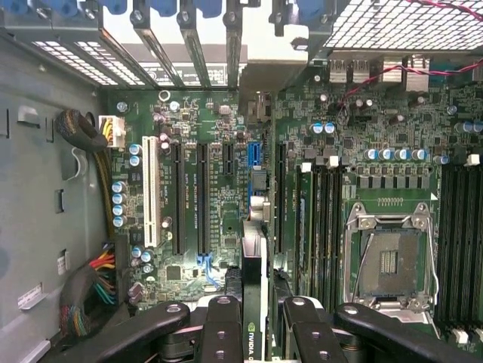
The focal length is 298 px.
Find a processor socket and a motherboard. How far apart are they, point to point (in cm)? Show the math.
Processor socket: pixel (388, 260), depth ≈ 25.2 cm
Motherboard: pixel (220, 227), depth ≈ 24.6 cm
Difference across the image ≈ 14.6 cm
Depth difference = 25.2 − 24.6 = 0.6 cm
Total distance = √(difference across the image² + depth difference²) = √(14.6² + 0.6²) = 14.6 cm
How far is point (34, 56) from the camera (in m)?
0.156
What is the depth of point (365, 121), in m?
0.232
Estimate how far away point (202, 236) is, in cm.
24.5
